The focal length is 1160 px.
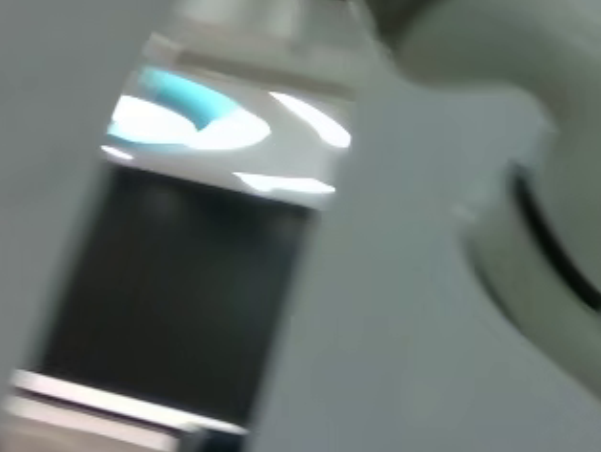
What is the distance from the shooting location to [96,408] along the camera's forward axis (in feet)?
7.92

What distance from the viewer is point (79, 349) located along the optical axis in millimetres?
2457

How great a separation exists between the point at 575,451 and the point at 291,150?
173.0 cm

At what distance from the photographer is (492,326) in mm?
724

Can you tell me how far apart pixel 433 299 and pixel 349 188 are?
9.3 centimetres

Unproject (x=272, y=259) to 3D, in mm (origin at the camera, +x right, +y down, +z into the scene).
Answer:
(-56, 68, 2372)

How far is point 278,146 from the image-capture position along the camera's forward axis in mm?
2400

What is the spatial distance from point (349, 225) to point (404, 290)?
0.06 meters

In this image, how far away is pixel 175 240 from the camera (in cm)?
243.0

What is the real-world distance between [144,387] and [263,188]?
474 millimetres

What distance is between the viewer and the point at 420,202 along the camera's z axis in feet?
2.46

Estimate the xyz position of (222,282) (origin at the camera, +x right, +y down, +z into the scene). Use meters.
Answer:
(-0.157, 0.116, 2.390)

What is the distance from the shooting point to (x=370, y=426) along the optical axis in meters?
0.73

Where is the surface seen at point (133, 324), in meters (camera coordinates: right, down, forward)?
(-0.342, 0.204, 2.431)

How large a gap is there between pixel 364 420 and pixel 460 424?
6.2 cm

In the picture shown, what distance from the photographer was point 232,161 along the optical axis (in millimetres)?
2421

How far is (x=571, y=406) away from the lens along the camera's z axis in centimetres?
70.4

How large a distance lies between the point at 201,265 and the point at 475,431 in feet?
5.64
